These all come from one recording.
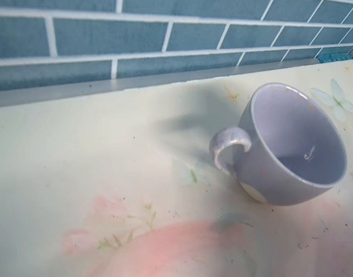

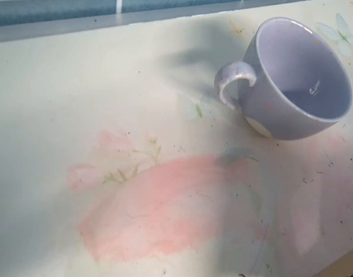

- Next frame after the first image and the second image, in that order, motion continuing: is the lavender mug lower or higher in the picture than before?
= higher
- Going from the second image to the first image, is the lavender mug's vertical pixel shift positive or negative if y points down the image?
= positive
